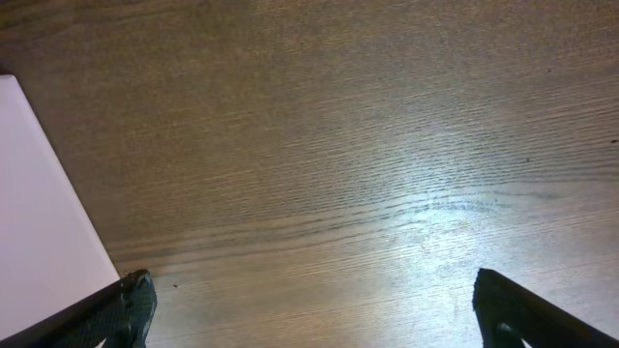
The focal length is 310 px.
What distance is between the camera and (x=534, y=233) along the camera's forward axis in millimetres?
245

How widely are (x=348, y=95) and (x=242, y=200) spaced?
0.099 metres

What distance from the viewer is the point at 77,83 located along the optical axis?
6.97 inches

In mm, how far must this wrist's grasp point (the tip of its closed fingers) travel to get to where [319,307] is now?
186

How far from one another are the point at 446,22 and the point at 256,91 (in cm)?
11.5

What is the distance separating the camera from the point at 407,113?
197 mm

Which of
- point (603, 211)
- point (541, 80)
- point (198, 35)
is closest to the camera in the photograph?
point (198, 35)

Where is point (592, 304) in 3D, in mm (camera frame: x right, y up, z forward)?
(261, -121, 285)

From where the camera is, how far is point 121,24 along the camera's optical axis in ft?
0.545

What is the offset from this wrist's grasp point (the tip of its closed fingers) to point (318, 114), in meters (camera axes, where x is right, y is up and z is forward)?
(0.008, 0.071, 0.099)

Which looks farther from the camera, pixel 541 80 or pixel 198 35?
pixel 541 80

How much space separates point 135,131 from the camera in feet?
0.626

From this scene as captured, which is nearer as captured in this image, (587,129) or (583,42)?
(583,42)

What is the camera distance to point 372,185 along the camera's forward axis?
21.7cm

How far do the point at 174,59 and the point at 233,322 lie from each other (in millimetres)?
210

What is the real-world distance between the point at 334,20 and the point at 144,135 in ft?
0.431

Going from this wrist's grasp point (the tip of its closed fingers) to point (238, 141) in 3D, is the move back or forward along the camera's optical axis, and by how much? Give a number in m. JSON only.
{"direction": "forward", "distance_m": 0.103}

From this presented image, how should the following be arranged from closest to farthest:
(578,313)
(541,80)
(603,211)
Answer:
(541,80)
(603,211)
(578,313)

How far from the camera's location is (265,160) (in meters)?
0.204

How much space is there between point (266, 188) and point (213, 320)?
0.133 m

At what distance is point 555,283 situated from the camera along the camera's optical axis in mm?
270

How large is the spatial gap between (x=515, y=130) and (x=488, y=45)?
0.062 m

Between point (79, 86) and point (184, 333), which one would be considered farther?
point (184, 333)

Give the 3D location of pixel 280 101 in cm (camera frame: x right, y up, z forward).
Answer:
(-1.6, 4.3, 18.9)

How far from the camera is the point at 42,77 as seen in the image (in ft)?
0.572

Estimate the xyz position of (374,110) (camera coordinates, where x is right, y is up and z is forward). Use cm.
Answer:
(4.2, 3.9, 19.5)

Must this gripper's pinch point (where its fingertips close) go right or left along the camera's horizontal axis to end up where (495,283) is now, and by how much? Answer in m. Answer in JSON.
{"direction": "right", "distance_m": 0.051}
